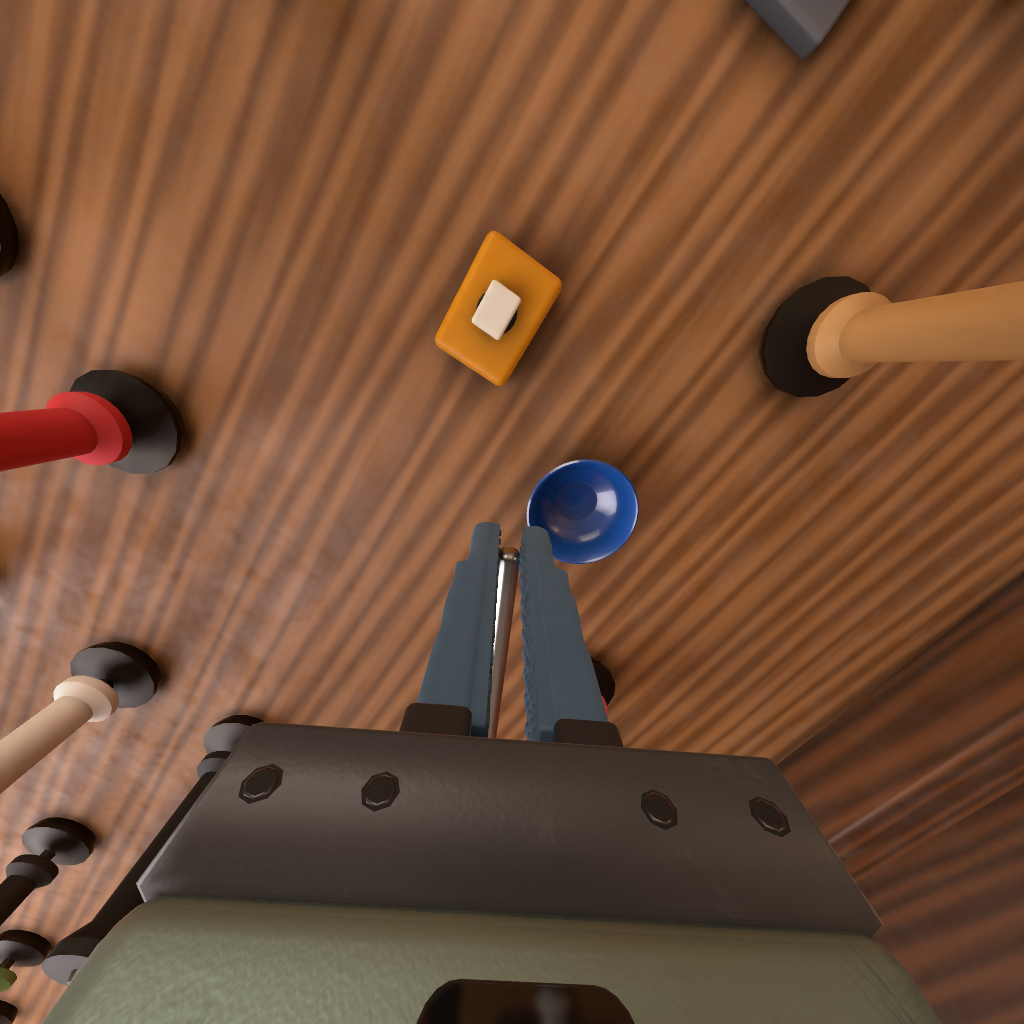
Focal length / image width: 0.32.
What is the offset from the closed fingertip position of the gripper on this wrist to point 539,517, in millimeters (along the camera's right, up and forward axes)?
(33, 7, 266)

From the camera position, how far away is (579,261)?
361 mm

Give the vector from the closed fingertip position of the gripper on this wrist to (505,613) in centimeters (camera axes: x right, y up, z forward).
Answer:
(-0.2, -3.3, 0.1)

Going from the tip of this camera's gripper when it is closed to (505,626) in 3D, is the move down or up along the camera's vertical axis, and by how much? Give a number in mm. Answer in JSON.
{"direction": "down", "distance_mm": 39}

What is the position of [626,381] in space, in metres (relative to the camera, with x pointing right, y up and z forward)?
(0.122, 0.140, 0.400)

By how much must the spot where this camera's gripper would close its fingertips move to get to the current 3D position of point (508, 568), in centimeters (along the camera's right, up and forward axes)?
(-0.1, -1.1, -0.7)

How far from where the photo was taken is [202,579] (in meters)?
0.485

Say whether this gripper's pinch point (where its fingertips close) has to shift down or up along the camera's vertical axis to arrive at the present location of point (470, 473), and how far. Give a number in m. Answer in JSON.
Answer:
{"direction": "up", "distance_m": 0.058}

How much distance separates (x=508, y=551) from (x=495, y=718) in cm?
9.5

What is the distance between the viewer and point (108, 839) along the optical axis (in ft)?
2.227

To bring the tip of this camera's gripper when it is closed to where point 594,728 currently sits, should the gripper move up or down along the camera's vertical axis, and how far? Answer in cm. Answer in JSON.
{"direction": "down", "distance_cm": 2.8}

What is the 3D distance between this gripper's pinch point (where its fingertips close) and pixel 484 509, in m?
0.286

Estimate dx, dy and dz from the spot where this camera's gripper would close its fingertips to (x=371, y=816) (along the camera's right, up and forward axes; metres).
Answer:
(-0.016, -0.024, -0.122)

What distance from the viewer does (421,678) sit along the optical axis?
54.6 cm

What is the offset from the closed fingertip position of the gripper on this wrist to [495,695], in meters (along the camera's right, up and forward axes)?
(-0.007, -0.079, 0.019)

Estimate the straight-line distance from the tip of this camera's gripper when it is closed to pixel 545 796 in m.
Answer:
0.120

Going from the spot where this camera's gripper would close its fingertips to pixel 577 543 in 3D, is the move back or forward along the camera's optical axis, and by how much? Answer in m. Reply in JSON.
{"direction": "forward", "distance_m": 0.276}

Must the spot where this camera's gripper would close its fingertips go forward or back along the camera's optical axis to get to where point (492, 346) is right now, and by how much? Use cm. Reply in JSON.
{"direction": "forward", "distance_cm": 18.7}
